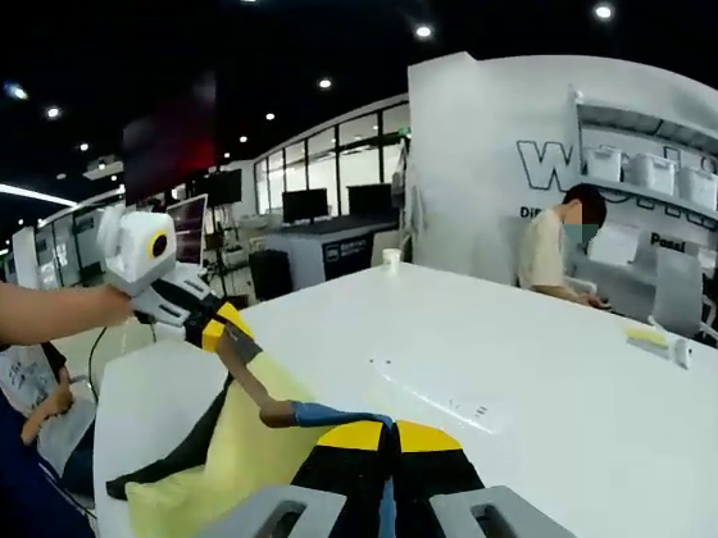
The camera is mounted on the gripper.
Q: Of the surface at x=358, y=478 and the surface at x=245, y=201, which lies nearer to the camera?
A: the surface at x=358, y=478
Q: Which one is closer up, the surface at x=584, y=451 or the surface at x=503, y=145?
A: the surface at x=584, y=451
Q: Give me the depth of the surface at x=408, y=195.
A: 256 cm
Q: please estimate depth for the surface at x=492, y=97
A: 198 cm
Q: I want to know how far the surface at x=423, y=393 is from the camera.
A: 41 cm
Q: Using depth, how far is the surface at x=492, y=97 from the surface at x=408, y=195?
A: 134 cm
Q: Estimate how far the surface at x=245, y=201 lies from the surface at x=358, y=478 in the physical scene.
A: 650 cm
